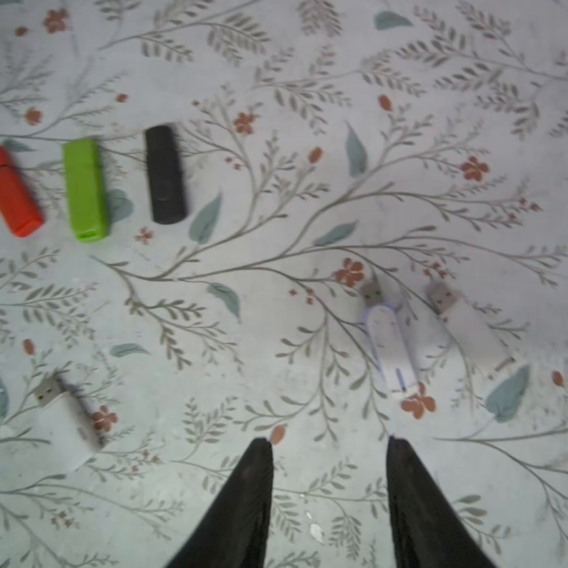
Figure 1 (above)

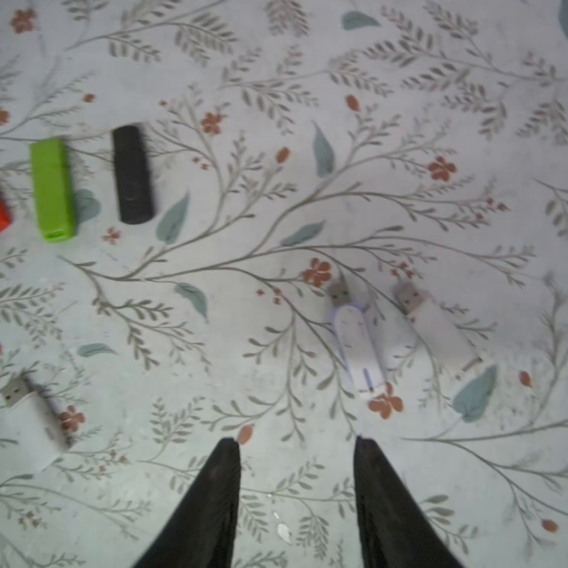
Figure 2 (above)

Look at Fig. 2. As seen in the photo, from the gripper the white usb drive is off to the left.
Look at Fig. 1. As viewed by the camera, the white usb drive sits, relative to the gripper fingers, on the left.
